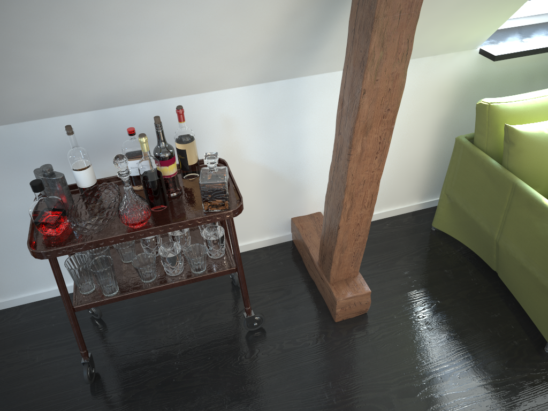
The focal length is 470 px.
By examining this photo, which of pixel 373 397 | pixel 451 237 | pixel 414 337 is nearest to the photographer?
pixel 373 397

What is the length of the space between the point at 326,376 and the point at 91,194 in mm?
1200

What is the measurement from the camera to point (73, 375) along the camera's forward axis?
80.5 inches

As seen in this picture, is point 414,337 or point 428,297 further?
point 428,297

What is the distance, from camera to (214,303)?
2337 millimetres

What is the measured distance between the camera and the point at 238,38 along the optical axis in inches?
66.3

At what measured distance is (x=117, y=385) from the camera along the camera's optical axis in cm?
200

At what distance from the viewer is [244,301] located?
6.76ft

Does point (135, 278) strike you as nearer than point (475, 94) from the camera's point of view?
Yes

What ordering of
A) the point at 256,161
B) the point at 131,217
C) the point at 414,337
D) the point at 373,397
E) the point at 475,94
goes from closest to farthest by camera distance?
1. the point at 131,217
2. the point at 373,397
3. the point at 414,337
4. the point at 256,161
5. the point at 475,94

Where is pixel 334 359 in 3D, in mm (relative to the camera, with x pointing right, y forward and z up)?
(263, 2058, -669)

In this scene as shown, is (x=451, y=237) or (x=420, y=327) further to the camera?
(x=451, y=237)

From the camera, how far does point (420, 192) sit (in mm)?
2787

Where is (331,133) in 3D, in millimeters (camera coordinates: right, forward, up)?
(285, 2352, 357)

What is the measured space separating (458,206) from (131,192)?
1.66 m

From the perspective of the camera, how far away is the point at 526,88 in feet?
8.41

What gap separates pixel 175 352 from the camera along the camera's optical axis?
212 cm

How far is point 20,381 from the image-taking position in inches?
80.0

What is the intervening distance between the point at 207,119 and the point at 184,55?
0.43 meters

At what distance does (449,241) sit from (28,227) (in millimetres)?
2137

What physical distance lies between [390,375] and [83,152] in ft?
4.95

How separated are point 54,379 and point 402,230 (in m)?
1.90

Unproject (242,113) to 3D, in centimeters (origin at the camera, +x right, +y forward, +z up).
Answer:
(-14, 214, 42)
